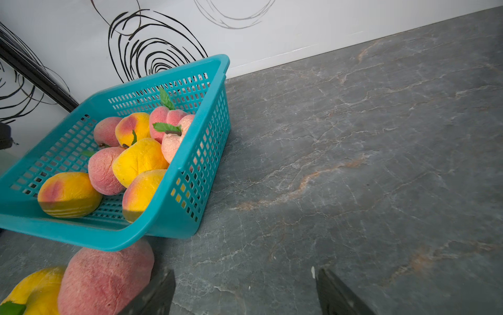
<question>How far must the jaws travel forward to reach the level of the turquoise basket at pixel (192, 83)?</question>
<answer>26.4 centimeters</answer>
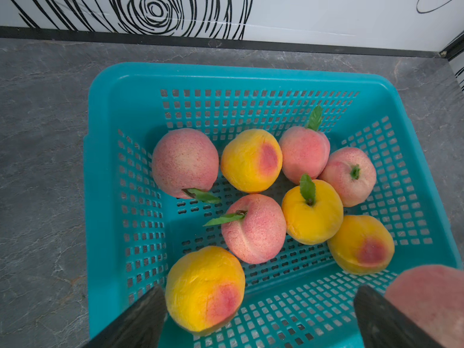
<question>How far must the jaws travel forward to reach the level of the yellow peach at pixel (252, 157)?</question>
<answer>14.5 centimeters</answer>
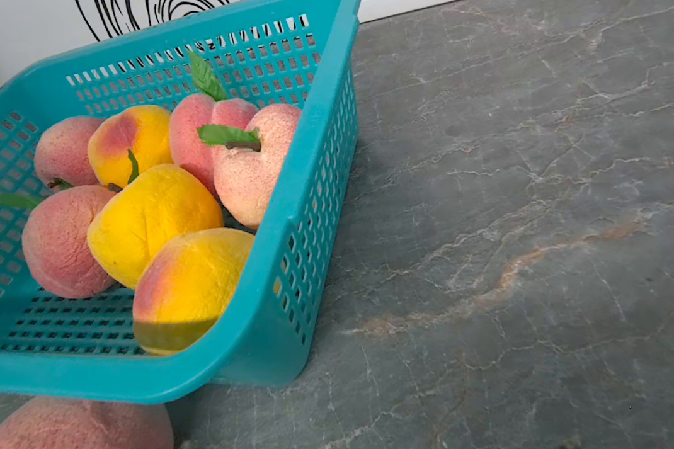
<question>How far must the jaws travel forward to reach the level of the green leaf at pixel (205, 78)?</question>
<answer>25.3 centimeters</answer>
